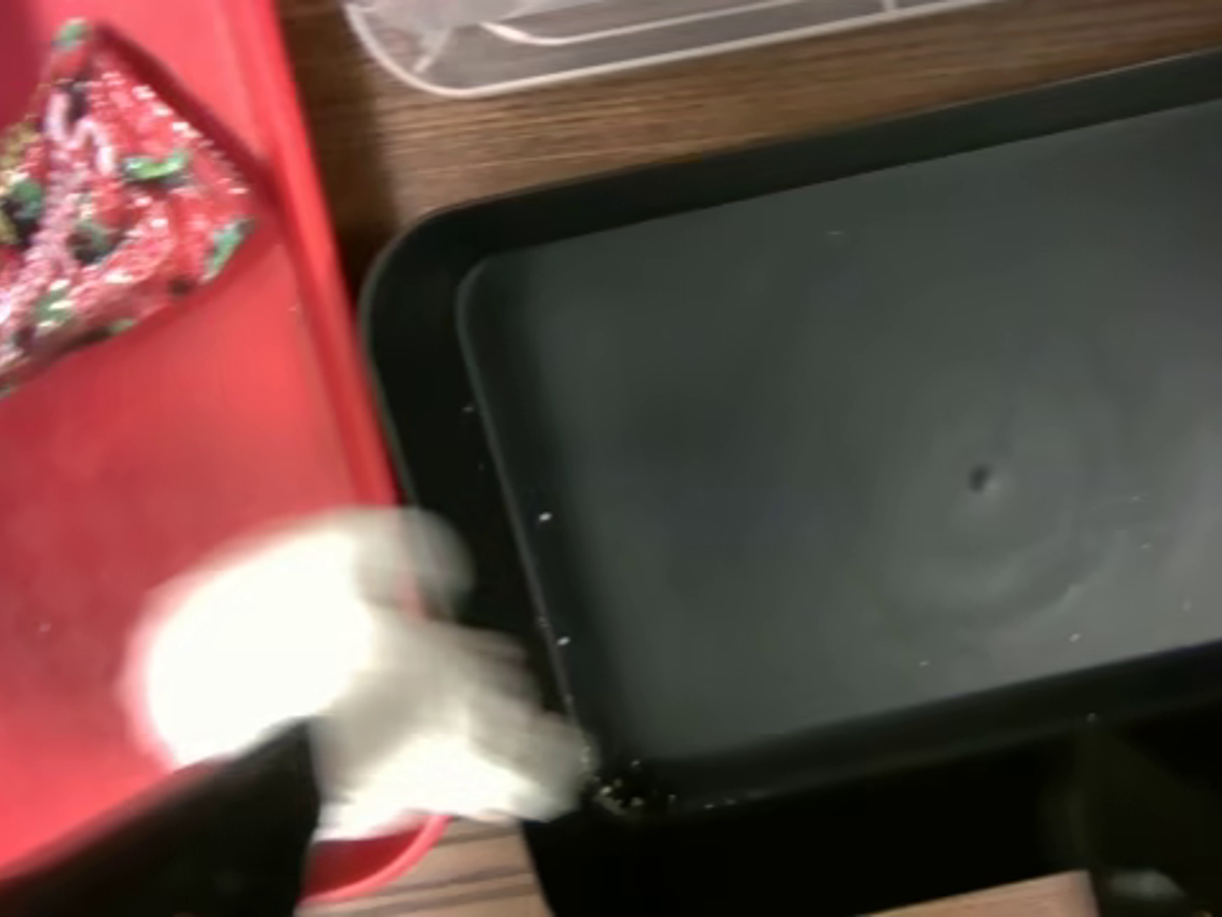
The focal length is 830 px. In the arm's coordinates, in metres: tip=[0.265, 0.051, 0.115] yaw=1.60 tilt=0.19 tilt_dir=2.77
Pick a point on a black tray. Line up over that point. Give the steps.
Black tray: at (971, 408)
Spot straight below the gripper: (662, 468)
Offset right in the picture ~ 0.080 m
Offset up in the picture ~ 0.016 m
Picture right, in the arm's axes = (cos(yaw), sin(yaw)) = (cos(1.60), sin(1.60)) = (-0.029, 1.000)
Picture up, in the arm's axes = (-sin(yaw), cos(yaw)) = (-1.000, -0.029)
Move = offset right * picture right + offset up * picture up = 0.080 * (-0.029, 1.000) + 0.016 * (-1.000, -0.029) = (-0.018, 0.080) m
Goal = tip + move = (0.265, 0.051) + (-0.018, 0.080) = (0.247, 0.131) m
Distance to move = sqrt((-0.018)**2 + 0.080**2) = 0.082 m
Lined up before the move (within 0.02 m)? 0.082 >= 0.02, so no
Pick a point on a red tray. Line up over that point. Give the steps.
Red tray: at (189, 434)
Spot straight below the gripper: (662, 468)
Offset right in the picture ~ -0.119 m
Offset up in the picture ~ 0.011 m
Picture right, in the arm's axes = (cos(yaw), sin(yaw)) = (cos(1.60), sin(1.60)) = (-0.029, 1.000)
Picture up, in the arm's axes = (-sin(yaw), cos(yaw)) = (-1.000, -0.029)
Move = offset right * picture right + offset up * picture up = -0.119 * (-0.029, 1.000) + 0.011 * (-1.000, -0.029) = (-0.008, -0.119) m
Goal = tip + move = (0.265, 0.051) + (-0.008, -0.119) = (0.257, -0.068) m
Distance to move = sqrt((-0.008)**2 + (-0.119)**2) = 0.119 m
Lined up before the move (within 0.02 m)? 0.119 >= 0.02, so no
